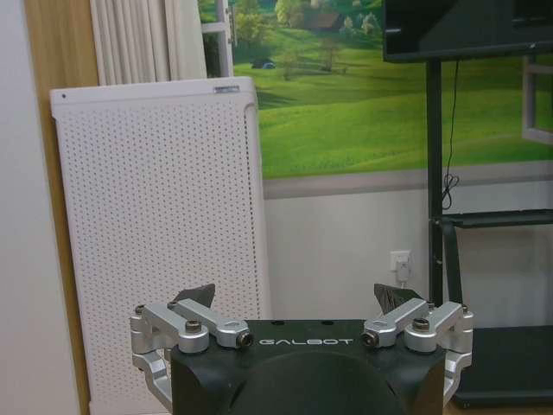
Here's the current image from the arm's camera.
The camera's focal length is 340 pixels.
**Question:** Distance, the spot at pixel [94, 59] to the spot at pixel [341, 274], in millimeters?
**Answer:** Around 1245 millimeters.

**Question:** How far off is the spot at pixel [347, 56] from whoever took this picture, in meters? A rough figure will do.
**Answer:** Around 1.34 meters.

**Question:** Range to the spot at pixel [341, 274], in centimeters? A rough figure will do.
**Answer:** Around 144 centimeters.

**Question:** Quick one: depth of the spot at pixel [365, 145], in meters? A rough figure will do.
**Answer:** Around 1.38 meters.

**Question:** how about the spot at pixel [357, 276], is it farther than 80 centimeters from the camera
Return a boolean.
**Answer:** True

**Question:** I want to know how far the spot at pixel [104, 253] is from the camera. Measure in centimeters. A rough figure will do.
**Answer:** Around 94 centimeters.

